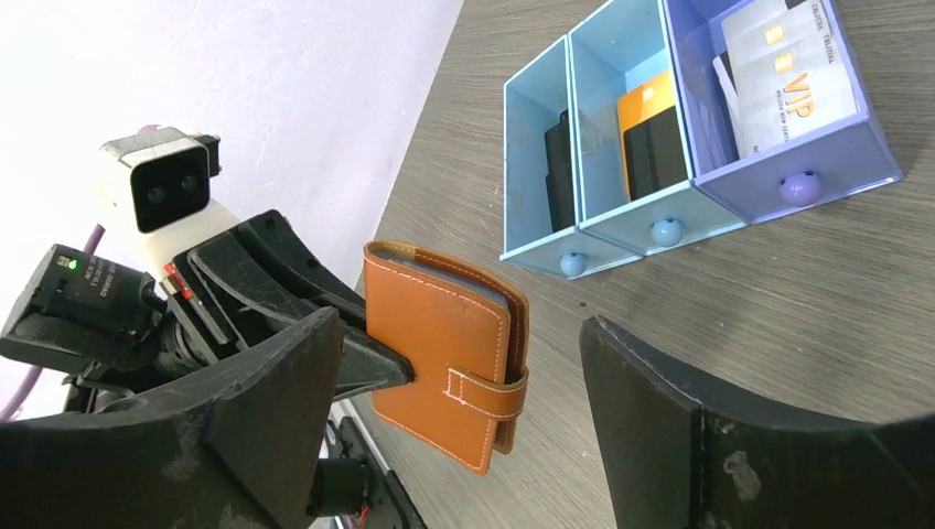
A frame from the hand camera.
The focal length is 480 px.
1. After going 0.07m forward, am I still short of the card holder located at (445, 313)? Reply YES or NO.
NO.
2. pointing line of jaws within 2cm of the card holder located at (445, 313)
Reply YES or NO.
NO.
